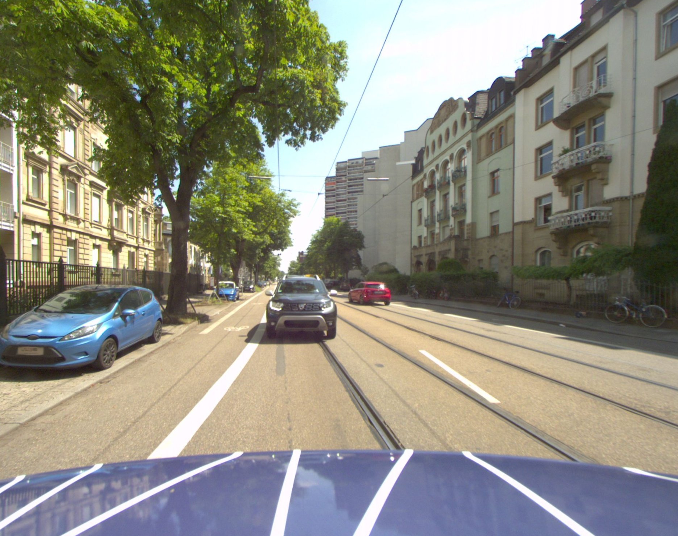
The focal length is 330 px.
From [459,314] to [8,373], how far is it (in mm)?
17103

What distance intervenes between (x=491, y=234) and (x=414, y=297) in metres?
9.48

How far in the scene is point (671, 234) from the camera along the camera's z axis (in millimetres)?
12178

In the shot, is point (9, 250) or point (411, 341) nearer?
point (411, 341)

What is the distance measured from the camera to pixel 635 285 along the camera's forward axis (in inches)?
514

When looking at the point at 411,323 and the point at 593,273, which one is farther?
the point at 593,273

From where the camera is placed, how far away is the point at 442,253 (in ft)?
111

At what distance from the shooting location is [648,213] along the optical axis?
1285cm

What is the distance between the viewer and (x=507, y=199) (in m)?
28.5

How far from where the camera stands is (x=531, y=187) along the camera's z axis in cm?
2617

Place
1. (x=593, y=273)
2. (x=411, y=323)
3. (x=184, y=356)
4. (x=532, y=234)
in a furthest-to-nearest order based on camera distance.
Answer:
(x=532, y=234) > (x=593, y=273) > (x=411, y=323) > (x=184, y=356)

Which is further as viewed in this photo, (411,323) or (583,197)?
(583,197)

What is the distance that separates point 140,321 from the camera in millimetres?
6751

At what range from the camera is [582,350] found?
8.94m

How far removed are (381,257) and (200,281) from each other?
119ft

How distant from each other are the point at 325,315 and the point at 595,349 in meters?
6.85

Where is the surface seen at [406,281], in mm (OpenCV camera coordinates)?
(6528, 1485, 34392)

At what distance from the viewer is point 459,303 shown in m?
23.2

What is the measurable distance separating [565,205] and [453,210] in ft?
40.7

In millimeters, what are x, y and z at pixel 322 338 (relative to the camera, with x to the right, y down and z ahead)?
(-520, 1977, 9105)

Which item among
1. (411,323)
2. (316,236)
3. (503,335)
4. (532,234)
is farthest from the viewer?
(316,236)

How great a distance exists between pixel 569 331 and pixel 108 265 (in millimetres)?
29453

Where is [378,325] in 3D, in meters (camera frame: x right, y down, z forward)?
(1.34, 2.12, 12.18)
